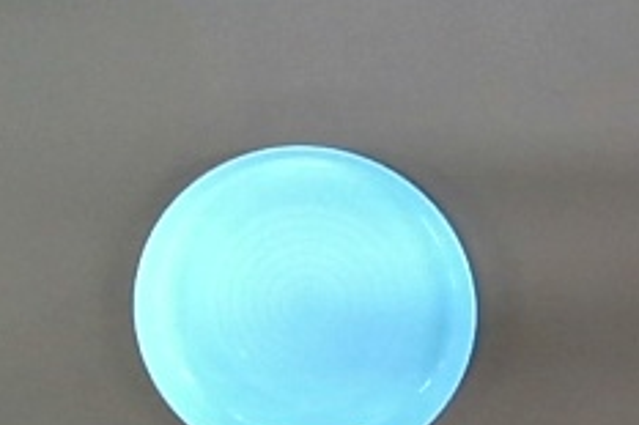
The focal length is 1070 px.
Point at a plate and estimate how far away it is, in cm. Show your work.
Location: (305, 302)
Opposite edges: (135, 308), (475, 308)
Apparent size = 475 - 135 = 340 px
Actual size ~ 18.8 cm
Depth = focal length * actual size / apparent size = 1070 * 18.8 / 340 = 59.2 cm
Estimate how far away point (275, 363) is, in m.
0.60
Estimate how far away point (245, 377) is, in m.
0.60
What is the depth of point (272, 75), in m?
0.57
